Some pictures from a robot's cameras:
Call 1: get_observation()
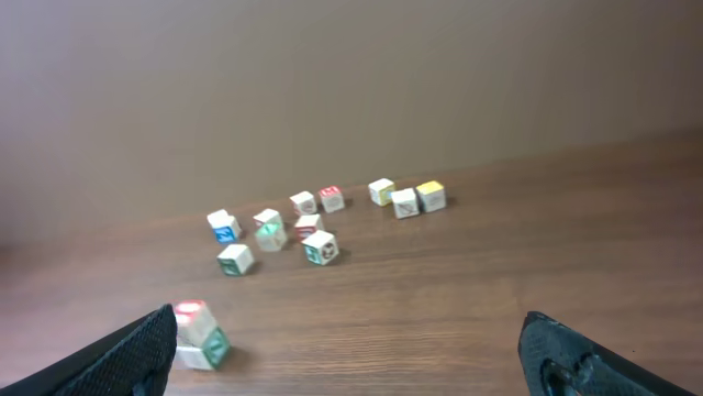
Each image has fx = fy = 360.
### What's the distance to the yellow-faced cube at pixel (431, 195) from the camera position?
0.492 meters

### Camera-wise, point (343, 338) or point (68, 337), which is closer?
point (343, 338)

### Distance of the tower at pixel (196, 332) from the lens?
0.326 meters

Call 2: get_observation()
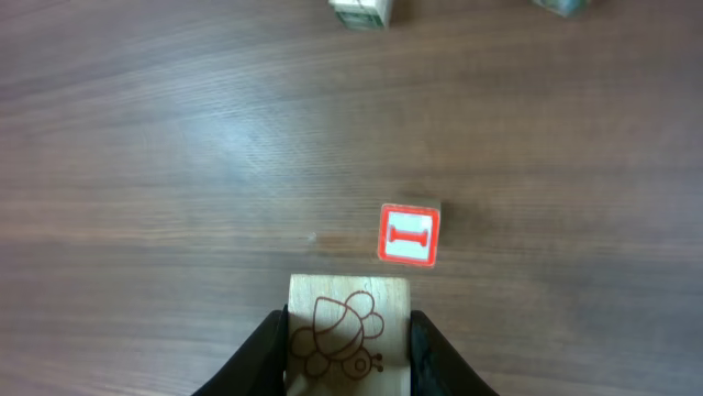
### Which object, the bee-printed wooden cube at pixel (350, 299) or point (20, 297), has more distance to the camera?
point (20, 297)

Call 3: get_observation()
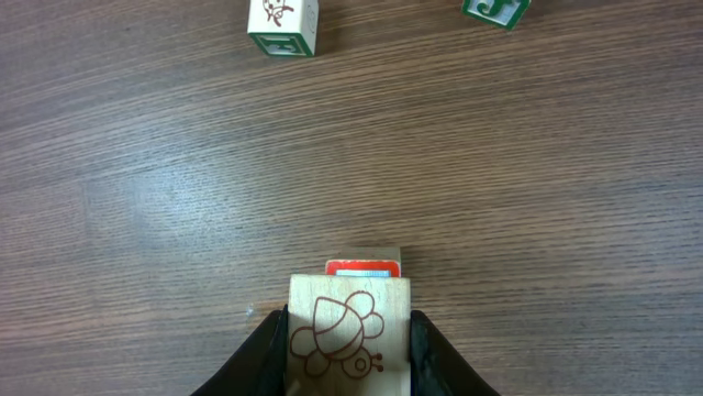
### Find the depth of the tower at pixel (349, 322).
0.089 meters

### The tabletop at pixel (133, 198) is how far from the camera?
0.227 meters

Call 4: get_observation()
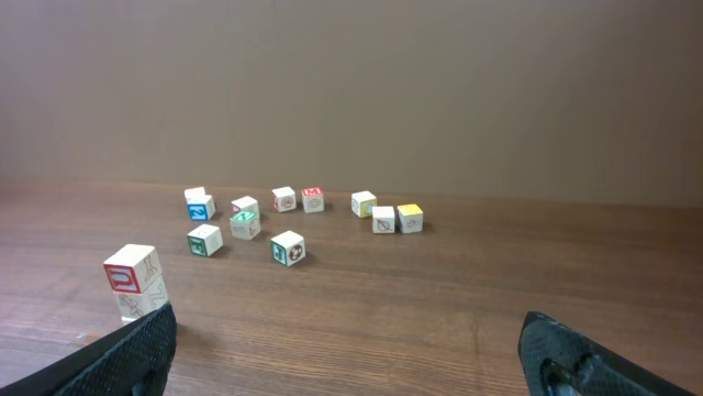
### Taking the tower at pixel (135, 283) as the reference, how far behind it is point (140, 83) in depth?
0.324 meters

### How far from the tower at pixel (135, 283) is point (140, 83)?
0.465 meters

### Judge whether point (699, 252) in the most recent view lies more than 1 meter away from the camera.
no

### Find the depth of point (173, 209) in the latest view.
0.600 meters

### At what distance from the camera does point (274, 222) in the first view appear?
0.549 meters

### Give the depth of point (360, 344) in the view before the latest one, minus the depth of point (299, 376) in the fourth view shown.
-0.211 meters

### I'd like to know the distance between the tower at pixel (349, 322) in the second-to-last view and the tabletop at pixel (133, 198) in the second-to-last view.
0.197 meters

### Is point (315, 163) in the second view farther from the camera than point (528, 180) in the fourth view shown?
no

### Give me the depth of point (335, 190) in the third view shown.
0.208 meters

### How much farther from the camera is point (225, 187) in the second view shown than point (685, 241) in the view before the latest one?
0.099 meters

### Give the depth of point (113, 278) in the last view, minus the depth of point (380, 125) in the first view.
-0.292 meters

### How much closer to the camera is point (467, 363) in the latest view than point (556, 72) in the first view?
0.217 meters

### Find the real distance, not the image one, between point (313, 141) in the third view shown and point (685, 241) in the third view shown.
0.204 meters

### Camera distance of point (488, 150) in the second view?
0.231 meters

